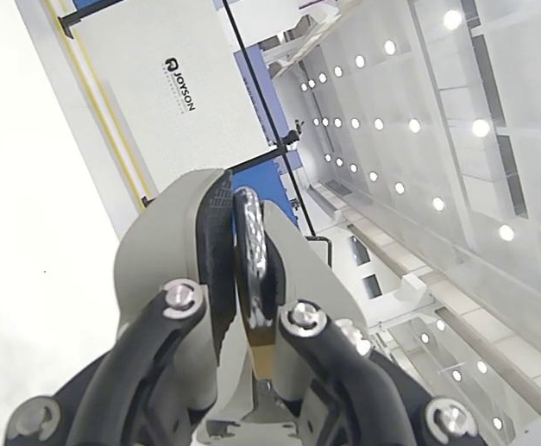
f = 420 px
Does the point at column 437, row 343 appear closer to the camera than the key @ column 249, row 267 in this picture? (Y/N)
N.

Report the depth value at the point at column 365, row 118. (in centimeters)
765.0cm.

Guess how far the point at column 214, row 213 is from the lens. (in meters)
0.113m.

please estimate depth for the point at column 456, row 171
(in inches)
234.1in.

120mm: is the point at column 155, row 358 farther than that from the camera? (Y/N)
N.

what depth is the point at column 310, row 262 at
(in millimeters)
112mm.

